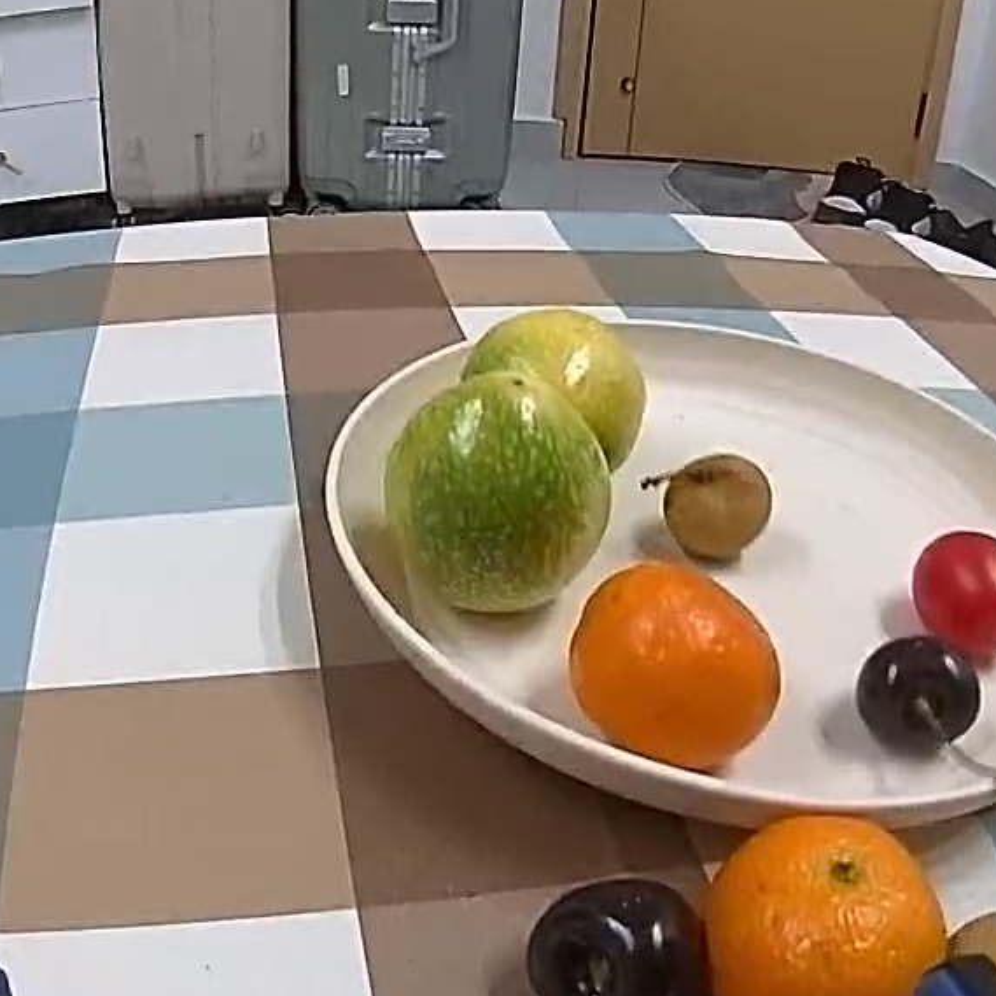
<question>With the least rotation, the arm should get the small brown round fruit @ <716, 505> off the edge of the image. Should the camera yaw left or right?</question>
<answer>left</answer>
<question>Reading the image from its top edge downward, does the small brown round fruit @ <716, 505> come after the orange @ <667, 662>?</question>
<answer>no</answer>
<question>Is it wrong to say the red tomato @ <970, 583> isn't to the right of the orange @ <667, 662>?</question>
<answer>yes</answer>
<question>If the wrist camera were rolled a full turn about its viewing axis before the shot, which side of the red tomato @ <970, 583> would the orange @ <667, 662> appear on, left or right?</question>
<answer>left</answer>
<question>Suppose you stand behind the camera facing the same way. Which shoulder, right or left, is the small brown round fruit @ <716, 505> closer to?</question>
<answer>right</answer>
